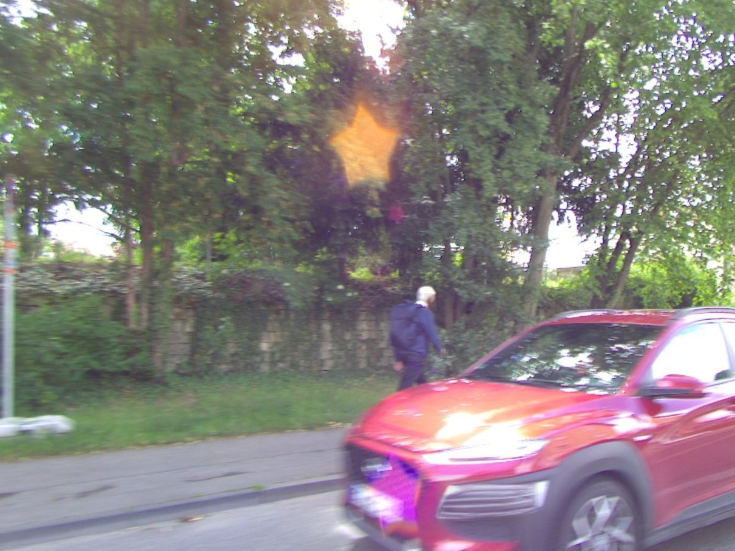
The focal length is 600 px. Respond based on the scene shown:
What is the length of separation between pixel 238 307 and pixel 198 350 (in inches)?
41.6

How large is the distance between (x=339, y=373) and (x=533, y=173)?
5.28m

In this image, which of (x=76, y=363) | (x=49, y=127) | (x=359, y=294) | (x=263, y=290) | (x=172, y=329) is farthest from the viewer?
(x=359, y=294)

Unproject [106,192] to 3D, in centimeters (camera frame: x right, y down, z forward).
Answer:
(-356, -109, 848)

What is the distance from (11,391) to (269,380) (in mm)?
3847

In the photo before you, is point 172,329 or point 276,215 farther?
point 172,329

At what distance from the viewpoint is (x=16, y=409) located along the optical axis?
632 cm

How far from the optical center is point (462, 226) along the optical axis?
960cm

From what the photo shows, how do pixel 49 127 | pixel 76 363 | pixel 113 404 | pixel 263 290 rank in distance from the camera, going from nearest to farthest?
1. pixel 49 127
2. pixel 113 404
3. pixel 76 363
4. pixel 263 290

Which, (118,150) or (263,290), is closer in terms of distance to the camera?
(118,150)

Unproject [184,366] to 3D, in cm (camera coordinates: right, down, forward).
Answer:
(-314, 151, 1043)

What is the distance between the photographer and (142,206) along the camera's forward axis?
9.51m

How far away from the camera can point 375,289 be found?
13.2 metres

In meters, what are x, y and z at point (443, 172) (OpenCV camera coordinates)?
(1.61, -2.08, 12.60)

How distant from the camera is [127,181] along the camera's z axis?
8.68 metres

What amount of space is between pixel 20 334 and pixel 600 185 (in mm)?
13884

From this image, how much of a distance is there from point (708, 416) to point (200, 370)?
826 cm

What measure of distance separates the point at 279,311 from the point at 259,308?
42 centimetres

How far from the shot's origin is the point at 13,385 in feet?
23.5

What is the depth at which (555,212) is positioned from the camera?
2040cm

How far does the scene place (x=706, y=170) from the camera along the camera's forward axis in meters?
12.2

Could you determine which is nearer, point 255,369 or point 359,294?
point 255,369

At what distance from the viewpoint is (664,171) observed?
13297 millimetres
